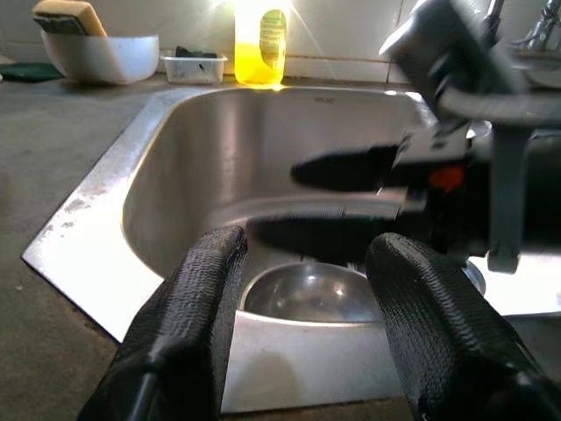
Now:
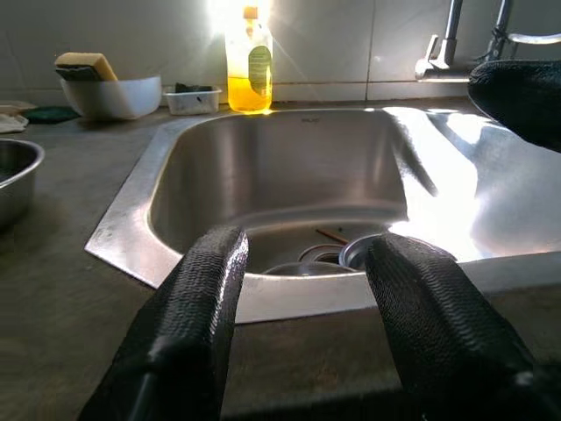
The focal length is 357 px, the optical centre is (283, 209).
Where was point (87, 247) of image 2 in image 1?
[25, 254]
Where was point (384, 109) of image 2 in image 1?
[407, 93]
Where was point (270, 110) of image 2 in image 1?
[280, 86]
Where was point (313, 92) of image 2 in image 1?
[329, 69]
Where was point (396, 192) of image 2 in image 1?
hidden
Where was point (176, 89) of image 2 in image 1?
[176, 54]
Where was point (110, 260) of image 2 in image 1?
[52, 277]
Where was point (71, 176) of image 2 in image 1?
[34, 148]
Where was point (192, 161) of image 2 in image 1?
[188, 138]
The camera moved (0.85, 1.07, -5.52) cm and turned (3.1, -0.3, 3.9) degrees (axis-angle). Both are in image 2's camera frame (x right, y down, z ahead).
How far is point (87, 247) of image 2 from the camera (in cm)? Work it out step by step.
In image 1: (25, 254)
Lens distortion: small
Corrected for the turn = (25, 254) rotated by (-3.1, 0.3, -3.9) degrees = (30, 291)
Shift in x = 30 - 87 = -57 px
Pixels from centre = 30 - 283 = -253 px
Depth = (focal length × move right - pixels from centre × move ahead) / shift = (357 × 0.85 - (-253) × (-5.52)) / (-57) = (303.45 - 1396.56) / (-57) = -1093.11 / (-57) = 19.2 cm
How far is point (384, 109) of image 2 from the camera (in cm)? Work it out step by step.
In image 1: (407, 93)
Lens distortion: small
Corrected for the turn = (407, 93) rotated by (-3.1, 0.3, -3.9) degrees = (400, 106)
Shift in x = 400 - 384 = 16 px
Pixels from centre = 400 - 283 = 117 px
Depth = (focal length × move right - pixels from centre × move ahead) / shift = (357 × 0.85 - 117 × (-5.52)) / 16 = (303.45 - (-645.84)) / 16 = 949.29 / 16 = 59.3 cm
